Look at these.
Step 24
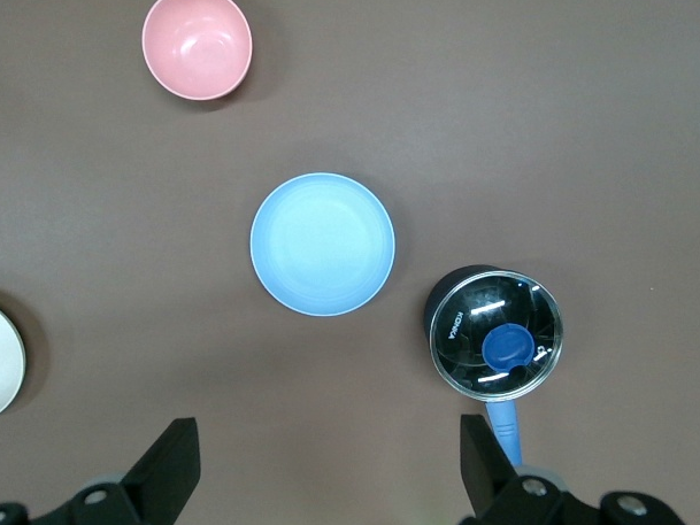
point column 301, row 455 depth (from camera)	66.9 centimeters
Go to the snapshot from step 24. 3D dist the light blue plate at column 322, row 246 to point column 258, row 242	8.9 centimeters
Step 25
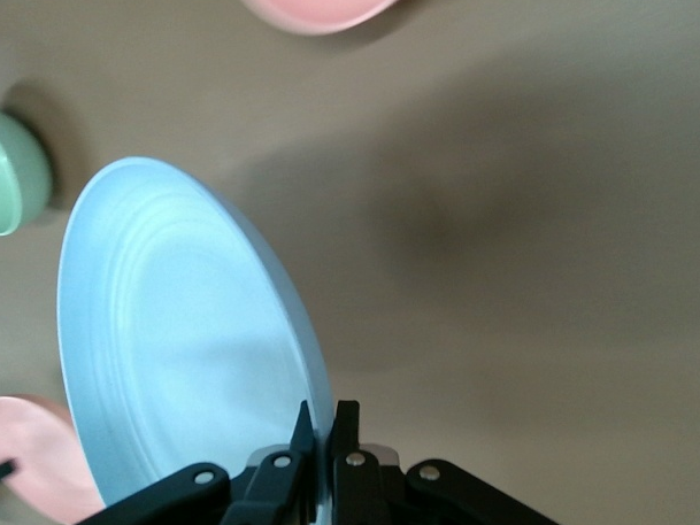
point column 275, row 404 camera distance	20.0 centimeters
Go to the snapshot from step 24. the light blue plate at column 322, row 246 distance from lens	63.1 centimeters
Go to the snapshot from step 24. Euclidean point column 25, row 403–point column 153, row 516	71.6 centimeters
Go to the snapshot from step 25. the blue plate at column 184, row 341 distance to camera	22.4 centimeters
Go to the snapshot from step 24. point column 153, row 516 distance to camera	11.8 centimeters
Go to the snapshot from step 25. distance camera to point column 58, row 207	49.2 centimeters
